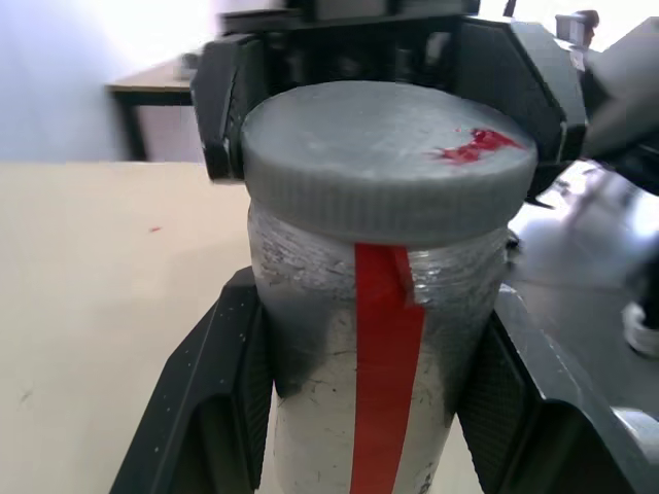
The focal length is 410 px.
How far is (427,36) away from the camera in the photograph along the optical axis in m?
0.107

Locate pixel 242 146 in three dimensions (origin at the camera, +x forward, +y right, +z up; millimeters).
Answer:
(63, -13, 16)

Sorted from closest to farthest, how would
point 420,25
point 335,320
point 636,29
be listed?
1. point 335,320
2. point 420,25
3. point 636,29

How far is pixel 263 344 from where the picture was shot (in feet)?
0.239

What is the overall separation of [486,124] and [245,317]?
5.2 centimetres

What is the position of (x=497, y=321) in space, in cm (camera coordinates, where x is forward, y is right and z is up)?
(7.0, 2.9, -1.3)

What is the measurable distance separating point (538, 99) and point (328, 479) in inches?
3.23

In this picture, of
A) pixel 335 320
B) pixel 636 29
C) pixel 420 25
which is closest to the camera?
pixel 335 320

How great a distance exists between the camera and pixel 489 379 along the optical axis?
2.72 inches

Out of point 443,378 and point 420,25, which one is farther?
point 420,25

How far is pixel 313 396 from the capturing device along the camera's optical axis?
0.072 m

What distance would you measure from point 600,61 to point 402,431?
0.903 ft

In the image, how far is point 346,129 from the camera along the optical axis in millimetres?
64

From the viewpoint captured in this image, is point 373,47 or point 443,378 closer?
point 443,378

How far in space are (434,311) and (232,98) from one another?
4.8cm

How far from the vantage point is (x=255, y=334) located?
0.068 m

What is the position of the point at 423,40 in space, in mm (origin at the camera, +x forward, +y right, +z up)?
(108, 25, 56)

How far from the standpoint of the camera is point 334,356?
0.213 feet

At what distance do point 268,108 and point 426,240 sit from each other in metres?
0.038

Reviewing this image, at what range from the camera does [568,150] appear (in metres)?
0.062

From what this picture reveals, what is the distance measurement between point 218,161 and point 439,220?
3.4 centimetres

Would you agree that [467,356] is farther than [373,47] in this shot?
No

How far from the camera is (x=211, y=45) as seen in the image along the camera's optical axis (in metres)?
0.085
